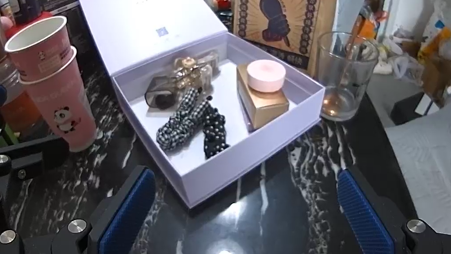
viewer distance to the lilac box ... 0.447 metres.
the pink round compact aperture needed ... 0.047 metres.
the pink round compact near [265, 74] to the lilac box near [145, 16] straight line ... 0.257 metres.
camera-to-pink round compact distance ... 0.339 metres.
